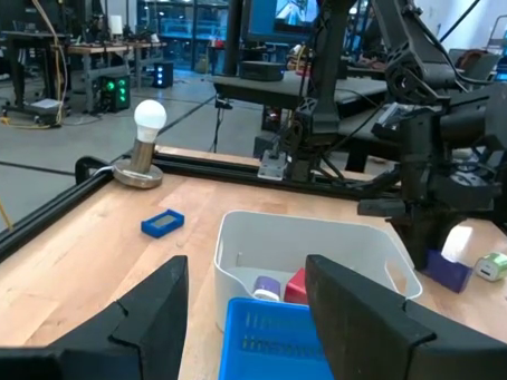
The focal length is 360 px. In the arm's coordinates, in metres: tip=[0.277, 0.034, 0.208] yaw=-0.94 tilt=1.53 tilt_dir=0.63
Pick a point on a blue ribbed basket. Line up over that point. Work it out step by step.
Blue ribbed basket: at (274, 363)
Where the gripper would land: below the image
Error right in the image: about 0.063 m
Error up in the image: about 0.161 m
Image right, in the arm's axes = (cos(yaw), sin(yaw)) = (cos(-0.94), sin(-0.94)) = (0.590, -0.808)
Image up, in the arm's axes = (-sin(yaw), cos(yaw)) = (0.808, 0.590)
Move = error right * image right + error up * image up = 0.063 * (0.590, -0.808) + 0.161 * (0.808, 0.590) = (0.167, 0.044) m
New position = tip + move = (0.277, 0.034) + (0.167, 0.044) = (0.444, 0.078) m
Distance to move = sqrt(0.167^2 + 0.044^2) = 0.173 m
Lined up already (within 0.02 m)? 0.173 >= 0.02, so no
